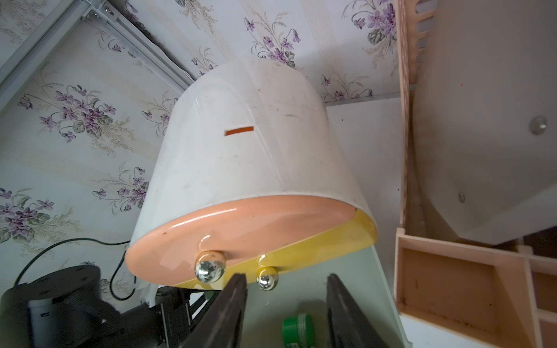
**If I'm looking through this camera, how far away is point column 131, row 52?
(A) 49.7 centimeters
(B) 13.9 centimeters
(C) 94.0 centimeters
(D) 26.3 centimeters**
A

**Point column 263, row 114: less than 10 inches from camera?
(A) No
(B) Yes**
B

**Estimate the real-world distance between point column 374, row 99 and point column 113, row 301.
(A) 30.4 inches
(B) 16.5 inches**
A

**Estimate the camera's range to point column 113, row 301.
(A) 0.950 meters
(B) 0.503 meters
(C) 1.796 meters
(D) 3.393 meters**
B

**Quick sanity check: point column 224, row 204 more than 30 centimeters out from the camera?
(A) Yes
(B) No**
B

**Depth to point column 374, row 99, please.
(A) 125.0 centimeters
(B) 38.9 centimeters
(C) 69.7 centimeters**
B

